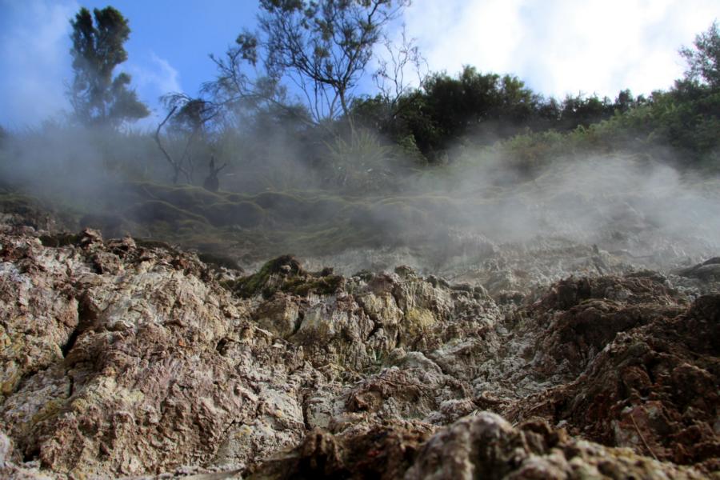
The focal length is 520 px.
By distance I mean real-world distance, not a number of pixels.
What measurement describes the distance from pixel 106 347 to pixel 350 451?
1.68 metres

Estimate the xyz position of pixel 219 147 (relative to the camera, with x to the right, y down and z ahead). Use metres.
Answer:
(-4.96, -3.26, 18.28)

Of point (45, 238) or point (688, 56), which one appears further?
point (688, 56)

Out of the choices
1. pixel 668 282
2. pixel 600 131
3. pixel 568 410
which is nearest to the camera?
pixel 568 410

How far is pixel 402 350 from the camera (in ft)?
11.3

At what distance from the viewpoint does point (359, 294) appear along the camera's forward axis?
4.23 m

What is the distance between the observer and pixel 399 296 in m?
4.28

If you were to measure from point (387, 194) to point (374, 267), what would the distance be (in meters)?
4.76

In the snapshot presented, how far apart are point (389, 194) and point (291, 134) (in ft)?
30.0

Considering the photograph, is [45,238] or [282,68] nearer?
[45,238]

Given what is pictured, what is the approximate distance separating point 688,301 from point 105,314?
391cm

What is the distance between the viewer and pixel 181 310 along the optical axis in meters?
3.49

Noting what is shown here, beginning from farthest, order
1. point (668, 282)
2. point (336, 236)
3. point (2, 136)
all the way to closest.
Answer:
point (2, 136)
point (336, 236)
point (668, 282)

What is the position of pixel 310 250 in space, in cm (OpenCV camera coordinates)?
(-70, 15, 732)

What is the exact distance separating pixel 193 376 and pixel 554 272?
416cm

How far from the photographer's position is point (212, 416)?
2496 millimetres

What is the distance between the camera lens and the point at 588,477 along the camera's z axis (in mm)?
1144

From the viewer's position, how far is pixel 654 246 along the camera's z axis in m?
6.36

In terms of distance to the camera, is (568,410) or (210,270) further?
(210,270)

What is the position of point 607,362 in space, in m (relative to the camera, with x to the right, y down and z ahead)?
(1.05, 0.52, 2.20)

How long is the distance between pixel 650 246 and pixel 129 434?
20.4 ft

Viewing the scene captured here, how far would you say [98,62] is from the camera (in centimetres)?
2045

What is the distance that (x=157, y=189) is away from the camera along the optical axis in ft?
36.5
